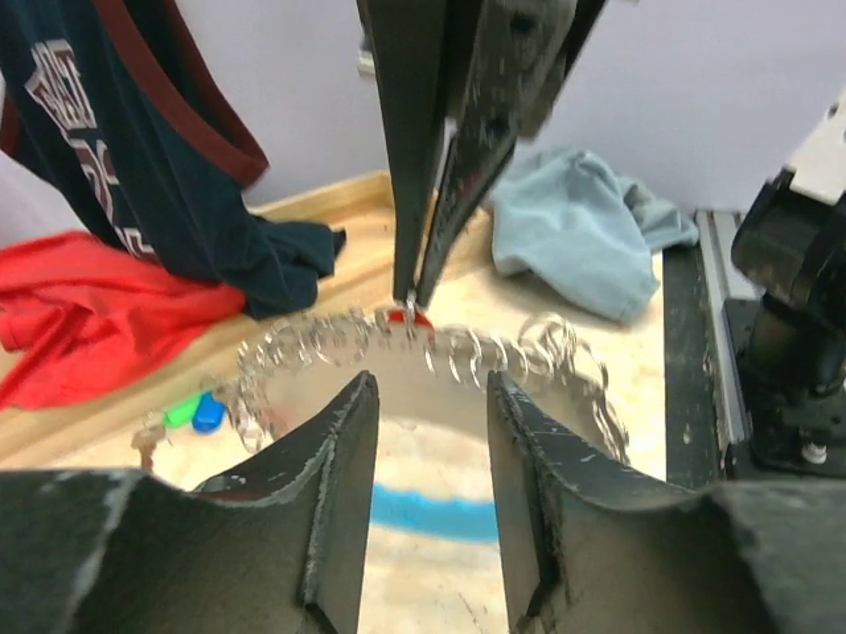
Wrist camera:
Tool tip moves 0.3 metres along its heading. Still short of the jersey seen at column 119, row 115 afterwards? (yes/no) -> No.
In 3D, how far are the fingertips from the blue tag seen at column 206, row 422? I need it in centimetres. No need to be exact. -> 32 centimetres.
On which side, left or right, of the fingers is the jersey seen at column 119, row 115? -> Left.
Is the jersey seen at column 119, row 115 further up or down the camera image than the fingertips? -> Up.
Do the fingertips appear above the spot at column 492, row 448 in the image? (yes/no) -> Yes.
